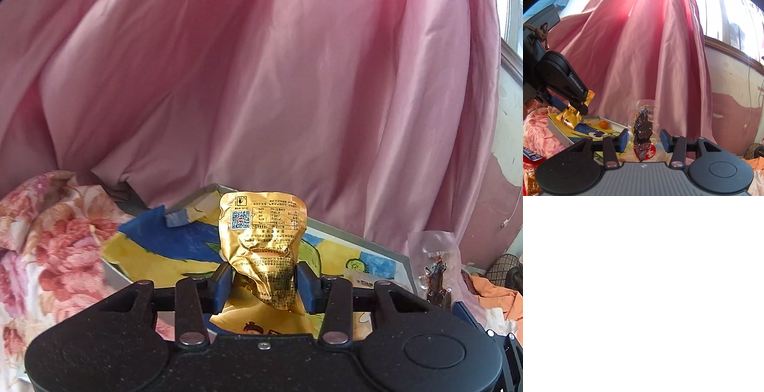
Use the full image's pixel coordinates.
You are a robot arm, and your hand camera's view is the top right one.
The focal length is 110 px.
**Question:** Need depth of the small orange fruit near x=604, y=124 from the camera.
A) 87 centimeters B) 41 centimeters
**Answer:** B)

**Question:** How far does the camera sit from the box near x=559, y=134?
A) 35 centimeters B) 20 centimeters
**Answer:** B)

**Question:** How far does the spot at pixel x=714, y=107 lie from the point of view of this shot?
A) 47 centimeters B) 101 centimeters
**Answer:** A)

**Question:** the spot at pixel x=668, y=24 further from lens than the spot at pixel x=726, y=66
A) Yes B) No
**Answer:** B)

**Question:** how far is the spot at pixel x=726, y=116 from the box near x=559, y=134 in real life
A) 67 centimeters B) 36 centimeters C) 125 centimeters
**Answer:** A)

**Question:** The spot at pixel x=684, y=78 and the spot at pixel x=726, y=116: which is further from the camera?
A) the spot at pixel x=684, y=78 B) the spot at pixel x=726, y=116
**Answer:** B)

**Question:** What depth does the camera see the spot at pixel x=729, y=82 at?
A) 15 centimeters B) 9 centimeters C) 44 centimeters D) 26 centimeters
**Answer:** C)

